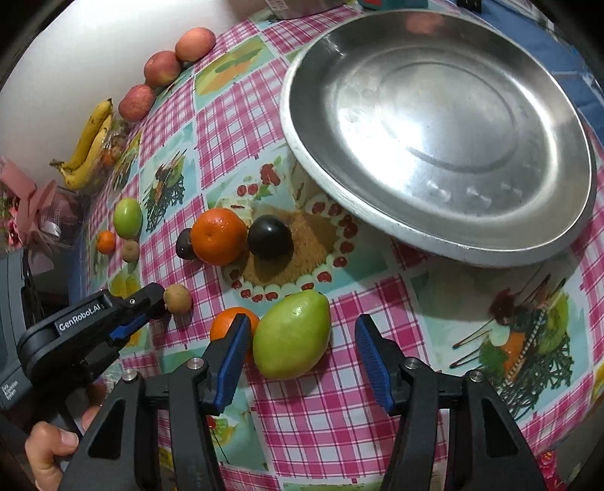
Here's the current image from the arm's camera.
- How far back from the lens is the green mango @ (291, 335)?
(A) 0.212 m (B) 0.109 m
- (B) 0.109 m
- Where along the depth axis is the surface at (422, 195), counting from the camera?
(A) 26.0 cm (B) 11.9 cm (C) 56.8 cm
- (B) 11.9 cm
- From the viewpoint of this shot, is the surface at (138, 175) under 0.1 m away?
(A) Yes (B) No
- (B) No
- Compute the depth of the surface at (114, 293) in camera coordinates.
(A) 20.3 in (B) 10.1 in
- (B) 10.1 in
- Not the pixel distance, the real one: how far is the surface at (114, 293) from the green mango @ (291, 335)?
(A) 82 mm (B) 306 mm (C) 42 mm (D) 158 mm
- (B) 306 mm
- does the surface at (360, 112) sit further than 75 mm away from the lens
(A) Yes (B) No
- (A) Yes
